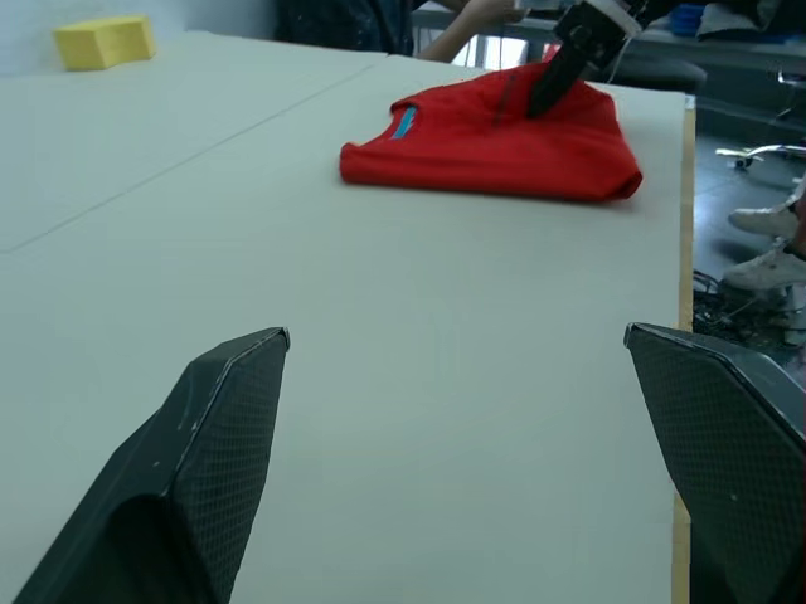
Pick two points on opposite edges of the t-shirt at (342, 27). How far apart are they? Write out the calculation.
True span ≈ 26.4 cm
Endpoints: (277, 27), (411, 27)
Apparent span = 411 - 277 = 134 px
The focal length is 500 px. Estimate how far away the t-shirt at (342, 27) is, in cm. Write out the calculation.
Depth = focal length * true span / apparent span = 500 * 26.4 / 134 = 98.5 cm
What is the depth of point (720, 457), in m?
0.071
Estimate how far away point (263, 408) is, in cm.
8.4
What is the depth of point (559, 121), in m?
0.445
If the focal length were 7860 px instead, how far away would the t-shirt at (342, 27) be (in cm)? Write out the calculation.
Depth = focal length * true span / apparent span = 7860 * 26.4 / 134 = 1548.5 cm
